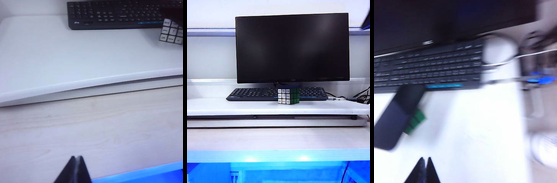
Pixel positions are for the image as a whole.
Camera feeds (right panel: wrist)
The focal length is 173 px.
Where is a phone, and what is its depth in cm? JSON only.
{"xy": [395, 116], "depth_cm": 36.9}
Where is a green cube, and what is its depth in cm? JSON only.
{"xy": [416, 118], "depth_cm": 40.0}
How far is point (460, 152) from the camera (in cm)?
33.6
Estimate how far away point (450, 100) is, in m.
0.434
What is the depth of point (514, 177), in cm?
27.8
